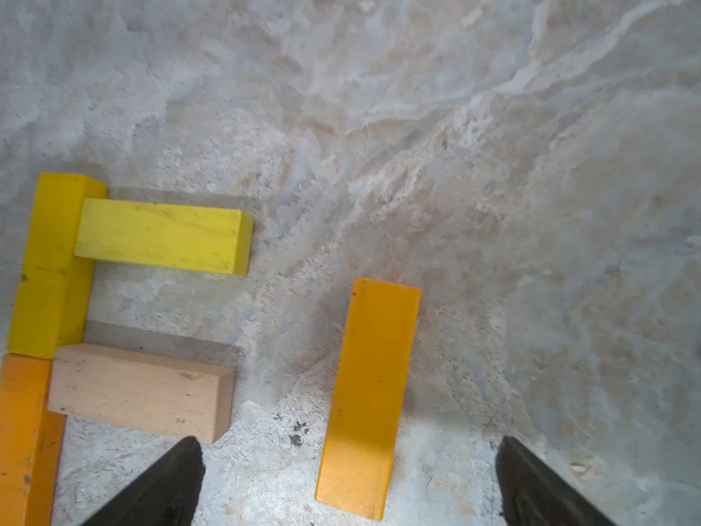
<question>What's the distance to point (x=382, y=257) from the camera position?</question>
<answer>About 5.8in</answer>
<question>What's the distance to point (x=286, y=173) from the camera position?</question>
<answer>About 6.3in</answer>
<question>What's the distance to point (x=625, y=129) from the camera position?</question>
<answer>About 5.6in</answer>
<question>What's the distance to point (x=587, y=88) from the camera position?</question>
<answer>About 5.8in</answer>
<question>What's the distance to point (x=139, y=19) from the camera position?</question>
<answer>About 7.3in</answer>
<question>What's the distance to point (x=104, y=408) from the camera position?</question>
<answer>About 5.6in</answer>
